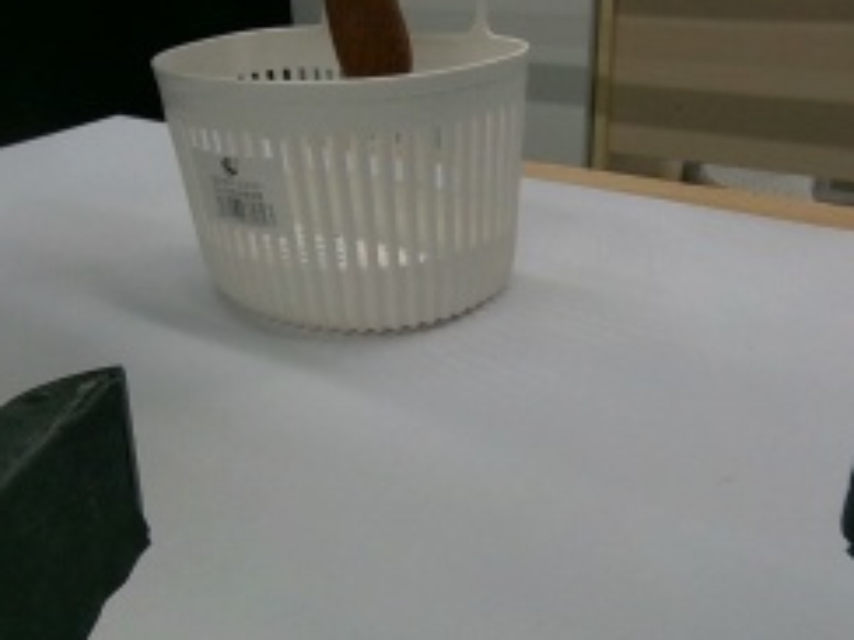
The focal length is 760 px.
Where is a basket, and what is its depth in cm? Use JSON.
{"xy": [351, 176], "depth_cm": 27.5}
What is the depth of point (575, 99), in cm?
148.0
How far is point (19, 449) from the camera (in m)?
0.07
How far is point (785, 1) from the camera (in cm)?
121.9
